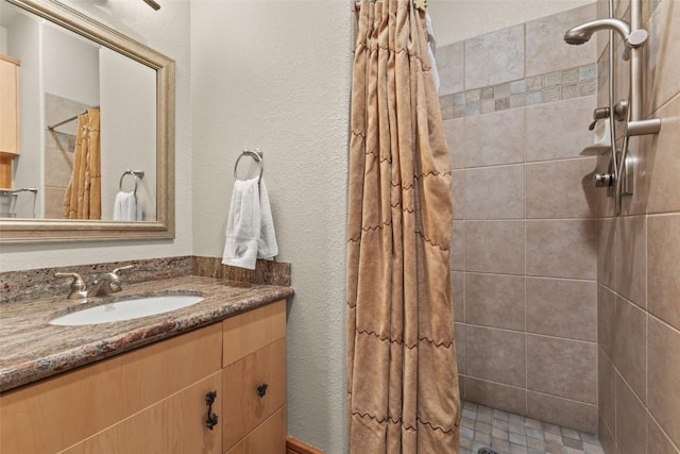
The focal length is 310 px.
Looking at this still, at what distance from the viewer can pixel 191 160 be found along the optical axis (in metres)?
1.54

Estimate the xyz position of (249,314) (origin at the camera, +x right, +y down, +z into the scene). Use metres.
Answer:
(-0.31, 0.30, 1.06)

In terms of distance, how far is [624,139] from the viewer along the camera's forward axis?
3.45 ft

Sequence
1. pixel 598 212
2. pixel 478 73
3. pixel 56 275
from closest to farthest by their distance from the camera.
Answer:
pixel 56 275
pixel 598 212
pixel 478 73

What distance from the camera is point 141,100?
1349 mm

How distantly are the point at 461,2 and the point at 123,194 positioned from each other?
2116 mm

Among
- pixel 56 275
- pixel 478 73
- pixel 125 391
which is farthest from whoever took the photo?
pixel 478 73

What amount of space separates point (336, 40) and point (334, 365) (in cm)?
126

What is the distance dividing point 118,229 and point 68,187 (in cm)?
22

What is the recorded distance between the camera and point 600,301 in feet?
4.76

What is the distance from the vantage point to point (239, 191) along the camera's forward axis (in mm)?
1271

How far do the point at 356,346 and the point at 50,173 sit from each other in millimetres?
1236

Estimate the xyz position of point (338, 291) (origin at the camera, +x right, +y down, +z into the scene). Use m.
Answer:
(-0.01, 0.25, 1.19)

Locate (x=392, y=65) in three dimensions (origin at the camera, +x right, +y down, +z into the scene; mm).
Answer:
(191, -587, 1114)

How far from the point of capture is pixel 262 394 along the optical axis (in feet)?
3.62

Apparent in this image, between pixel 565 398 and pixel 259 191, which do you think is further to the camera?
pixel 565 398

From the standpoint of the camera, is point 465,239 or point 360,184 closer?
point 360,184

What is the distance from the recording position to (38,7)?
103 centimetres

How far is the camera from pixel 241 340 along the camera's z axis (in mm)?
1024

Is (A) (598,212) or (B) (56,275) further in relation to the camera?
(A) (598,212)

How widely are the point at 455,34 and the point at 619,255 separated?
4.90 ft

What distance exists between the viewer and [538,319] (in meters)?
1.62

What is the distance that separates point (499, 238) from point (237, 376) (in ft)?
4.87
